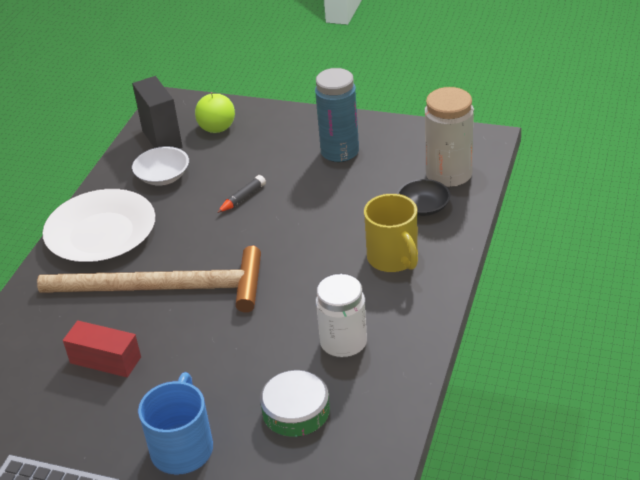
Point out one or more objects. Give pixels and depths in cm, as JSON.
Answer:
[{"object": "block", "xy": [102, 348], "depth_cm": 144.9}, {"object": "mug", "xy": [391, 240], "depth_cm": 154.6}]

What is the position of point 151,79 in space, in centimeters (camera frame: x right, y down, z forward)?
(-27.8, -26.5, 184.0)

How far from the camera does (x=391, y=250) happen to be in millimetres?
1558

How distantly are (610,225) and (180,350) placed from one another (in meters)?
1.47

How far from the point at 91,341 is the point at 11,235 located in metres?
1.42

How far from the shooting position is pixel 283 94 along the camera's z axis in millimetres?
3190

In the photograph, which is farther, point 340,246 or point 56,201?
point 56,201

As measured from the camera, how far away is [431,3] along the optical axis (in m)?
3.53

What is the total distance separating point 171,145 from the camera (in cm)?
184.0

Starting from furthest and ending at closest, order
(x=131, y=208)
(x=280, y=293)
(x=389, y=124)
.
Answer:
(x=389, y=124) → (x=131, y=208) → (x=280, y=293)

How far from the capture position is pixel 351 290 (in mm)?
1418

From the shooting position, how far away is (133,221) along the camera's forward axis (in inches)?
67.14

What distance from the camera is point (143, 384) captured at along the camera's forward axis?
4.773 ft

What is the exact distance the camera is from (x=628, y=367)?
231.2 cm

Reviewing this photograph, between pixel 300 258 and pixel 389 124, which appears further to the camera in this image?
pixel 389 124

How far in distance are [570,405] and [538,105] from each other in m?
1.08

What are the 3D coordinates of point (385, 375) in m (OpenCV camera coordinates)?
(0.084, 0.175, 1.436)

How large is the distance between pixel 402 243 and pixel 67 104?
192.4cm
